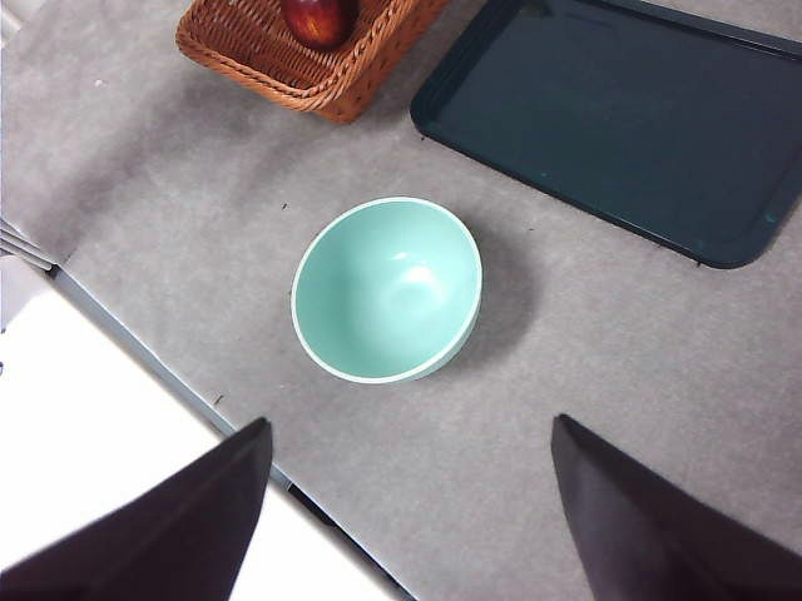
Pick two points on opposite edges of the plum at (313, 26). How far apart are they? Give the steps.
Actual size ≈ 5.6 cm
Edge pixels: (287, 26), (354, 26)
Apparent size = 354 - 287 = 67 px
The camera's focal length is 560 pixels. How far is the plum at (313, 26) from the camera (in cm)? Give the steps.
Depth = focal length * actual size / apparent size = 560 * 5.6 / 67 = 46.8 cm
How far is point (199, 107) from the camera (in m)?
0.528
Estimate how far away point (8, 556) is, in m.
0.407
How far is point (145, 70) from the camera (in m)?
0.573
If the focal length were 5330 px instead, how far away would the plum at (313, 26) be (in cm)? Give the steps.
Depth = focal length * actual size / apparent size = 5330 * 5.6 / 67 = 445.5 cm
